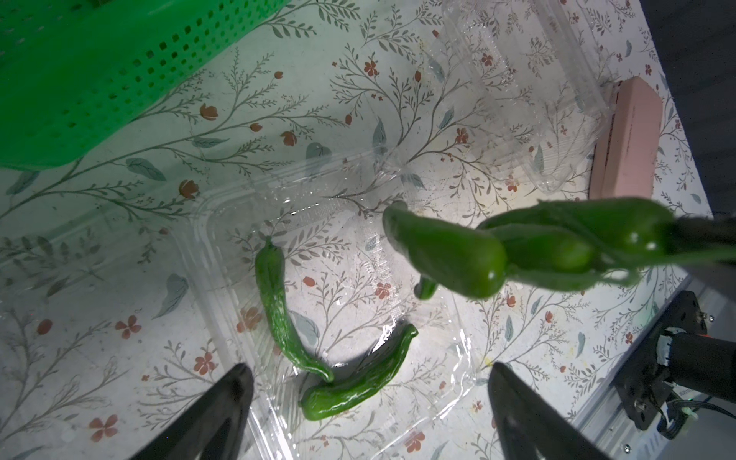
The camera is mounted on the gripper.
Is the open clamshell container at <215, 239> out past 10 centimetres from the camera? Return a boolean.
true

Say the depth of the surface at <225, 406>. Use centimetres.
7.8 centimetres

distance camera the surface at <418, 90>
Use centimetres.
24.3 centimetres

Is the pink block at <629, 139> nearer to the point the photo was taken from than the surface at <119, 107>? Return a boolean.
false

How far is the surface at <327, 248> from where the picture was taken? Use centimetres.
20.4 centimetres

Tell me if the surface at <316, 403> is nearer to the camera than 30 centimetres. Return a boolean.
true

